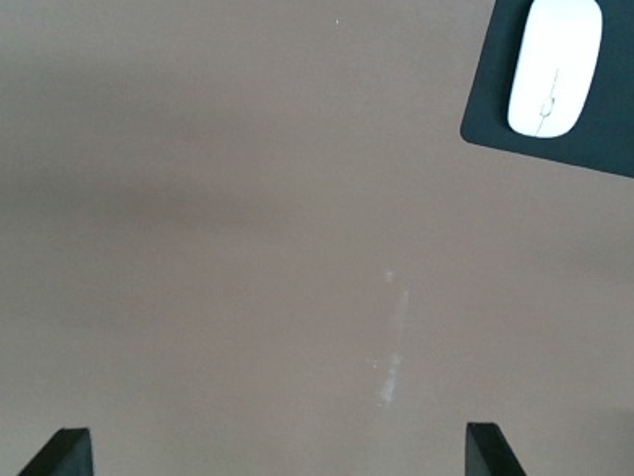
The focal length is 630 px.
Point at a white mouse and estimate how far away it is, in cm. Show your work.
Pixel: (564, 21)
Opposite edges: (518, 56), (594, 73)
Span in pixels = sqrt((594 - 518)^2 + (73 - 56)^2) = 78 px
Physical span: about 5.9 cm
Depth = focal length * physical span / span in pixels = 630 * 5.9 / 78 = 47.7 cm
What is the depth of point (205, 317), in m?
0.571
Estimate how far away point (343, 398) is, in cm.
59.6
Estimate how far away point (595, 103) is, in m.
0.505
